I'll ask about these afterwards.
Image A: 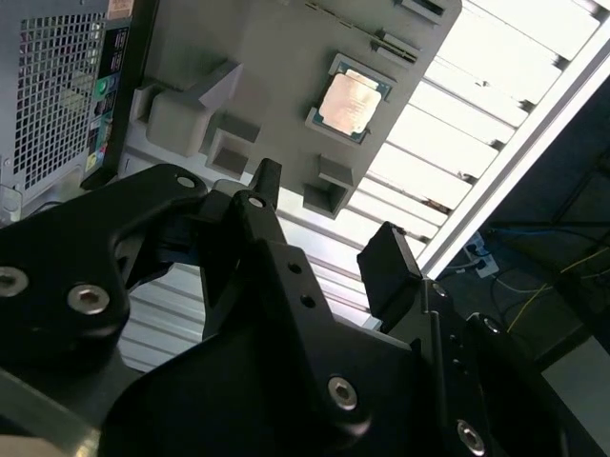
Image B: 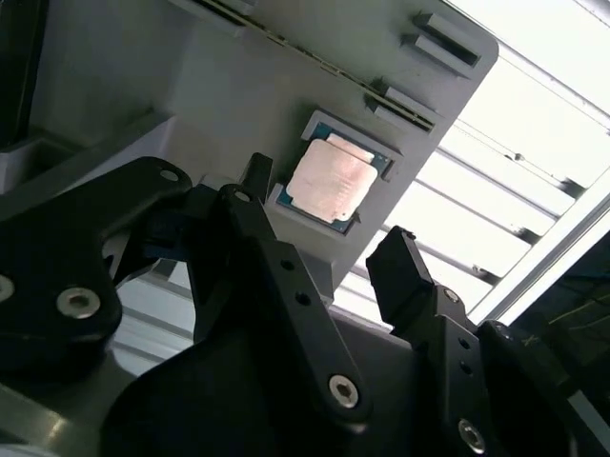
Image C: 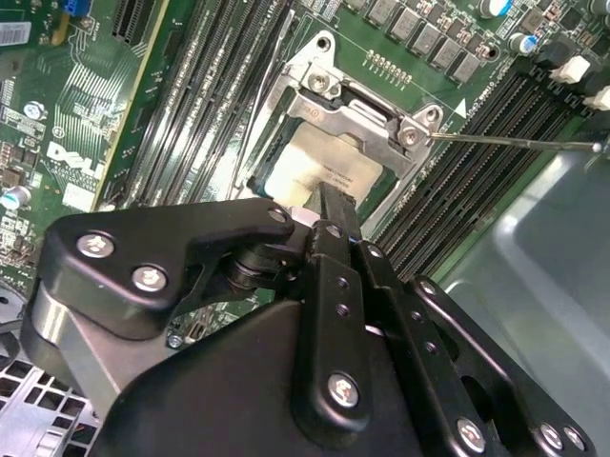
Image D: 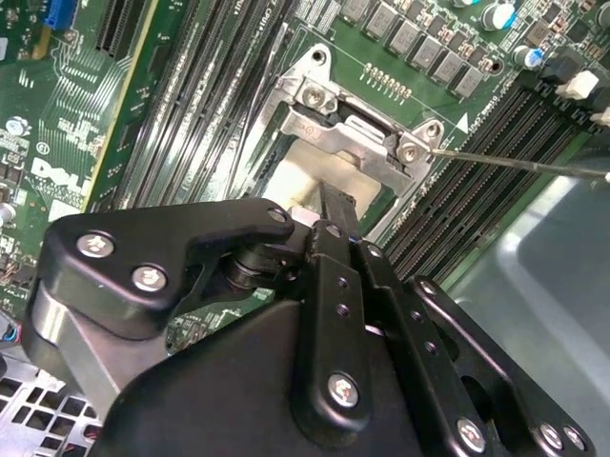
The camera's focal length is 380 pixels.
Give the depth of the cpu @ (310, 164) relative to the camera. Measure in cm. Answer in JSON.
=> {"value_cm": 15.7}
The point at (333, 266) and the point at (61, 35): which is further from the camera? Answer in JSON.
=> {"value": "point at (61, 35)"}
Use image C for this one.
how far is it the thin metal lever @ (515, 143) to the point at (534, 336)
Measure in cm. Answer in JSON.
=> {"value_cm": 8.1}
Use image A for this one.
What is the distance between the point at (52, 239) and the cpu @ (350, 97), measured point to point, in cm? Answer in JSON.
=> {"value_cm": 28.1}
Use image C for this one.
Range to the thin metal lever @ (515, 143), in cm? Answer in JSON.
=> {"value_cm": 12.2}
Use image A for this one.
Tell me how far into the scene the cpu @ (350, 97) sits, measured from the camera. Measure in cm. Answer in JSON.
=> {"value_cm": 31.3}
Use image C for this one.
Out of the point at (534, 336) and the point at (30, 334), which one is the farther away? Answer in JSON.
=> {"value": "point at (534, 336)"}
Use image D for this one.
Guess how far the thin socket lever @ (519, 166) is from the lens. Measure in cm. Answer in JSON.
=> {"value_cm": 11.7}
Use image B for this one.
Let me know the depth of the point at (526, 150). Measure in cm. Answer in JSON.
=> {"value_cm": 22.9}
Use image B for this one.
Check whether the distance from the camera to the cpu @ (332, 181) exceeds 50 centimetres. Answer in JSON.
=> {"value": false}
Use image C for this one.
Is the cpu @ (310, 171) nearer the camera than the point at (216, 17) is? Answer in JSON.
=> {"value": false}
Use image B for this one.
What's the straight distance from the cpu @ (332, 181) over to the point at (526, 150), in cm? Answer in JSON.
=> {"value_cm": 12.3}
